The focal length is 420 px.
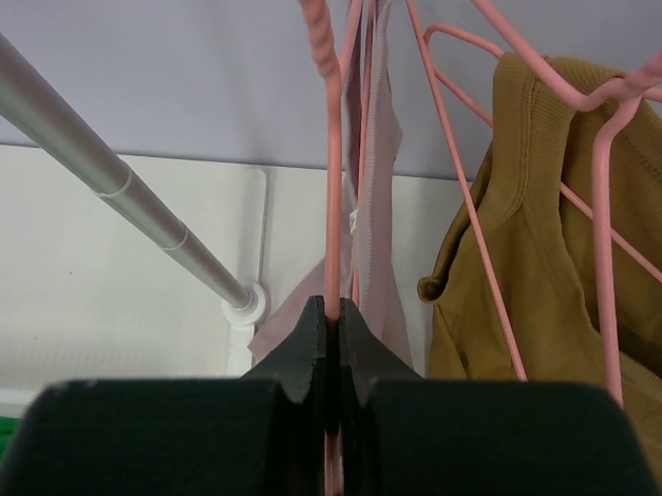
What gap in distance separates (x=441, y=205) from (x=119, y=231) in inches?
17.52

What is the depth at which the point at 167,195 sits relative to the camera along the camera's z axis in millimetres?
591

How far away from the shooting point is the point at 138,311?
1.761 ft

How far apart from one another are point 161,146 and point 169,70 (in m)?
0.178

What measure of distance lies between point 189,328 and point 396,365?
484mm

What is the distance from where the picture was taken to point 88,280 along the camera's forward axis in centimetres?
55.7

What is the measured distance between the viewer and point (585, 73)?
0.170 metres

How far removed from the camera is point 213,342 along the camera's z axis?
1.692 feet

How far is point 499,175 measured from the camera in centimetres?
24.8

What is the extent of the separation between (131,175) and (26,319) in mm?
471

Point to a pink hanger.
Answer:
(334,154)

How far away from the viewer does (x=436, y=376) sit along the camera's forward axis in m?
0.447

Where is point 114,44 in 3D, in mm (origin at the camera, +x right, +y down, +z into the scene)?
(-210, -197, 403)

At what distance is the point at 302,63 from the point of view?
395 millimetres

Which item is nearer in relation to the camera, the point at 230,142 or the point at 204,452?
the point at 204,452

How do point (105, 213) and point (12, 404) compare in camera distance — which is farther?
point (105, 213)

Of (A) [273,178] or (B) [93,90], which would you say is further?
(A) [273,178]

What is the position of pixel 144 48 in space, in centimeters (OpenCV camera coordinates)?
(-18.1, -19.4, 40.2)
